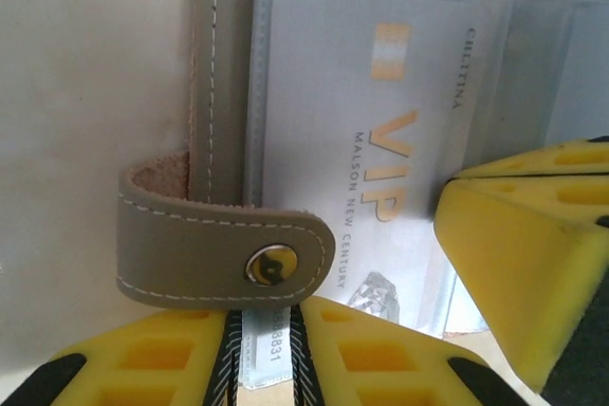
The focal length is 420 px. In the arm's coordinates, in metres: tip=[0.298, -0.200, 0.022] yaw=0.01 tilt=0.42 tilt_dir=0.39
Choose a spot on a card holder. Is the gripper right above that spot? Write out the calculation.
Card holder: at (216, 63)
Going straight down, the gripper lands at: (267, 313)
Gap right in the image: about -0.008 m
Gap up in the image: about 0.055 m
Image right, in the arm's axes = (cos(yaw), sin(yaw)) = (cos(0.01), sin(0.01)) = (1.000, 0.010)
Image up, in the arm's axes = (-sin(yaw), cos(yaw)) = (-0.010, 1.000)
Move = gap right * image right + gap up * image up = -0.008 * (1.000, 0.010) + 0.055 * (-0.010, 1.000) = (-0.009, 0.055) m
Target = tip + move = (0.298, -0.200) + (-0.009, 0.055) = (0.289, -0.145) m
Distance to move = sqrt((-0.009)^2 + 0.055^2) = 0.056 m
Lined up (within 0.02 m)? 0.056 >= 0.02, so no
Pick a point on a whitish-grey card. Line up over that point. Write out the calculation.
Whitish-grey card: at (355, 116)
Going straight down, the gripper lands at: (267, 313)
Gap right in the image: about 0.020 m
Gap up in the image: about 0.044 m
Image right, in the arm's axes = (cos(yaw), sin(yaw)) = (cos(0.01), sin(0.01)) = (1.000, 0.010)
Image up, in the arm's axes = (-sin(yaw), cos(yaw)) = (-0.010, 1.000)
Move = gap right * image right + gap up * image up = 0.020 * (1.000, 0.010) + 0.044 * (-0.010, 1.000) = (0.020, 0.044) m
Target = tip + move = (0.298, -0.200) + (0.020, 0.044) = (0.318, -0.156) m
Distance to move = sqrt(0.020^2 + 0.044^2) = 0.048 m
Lined up already (within 0.02 m)? 0.048 >= 0.02, so no
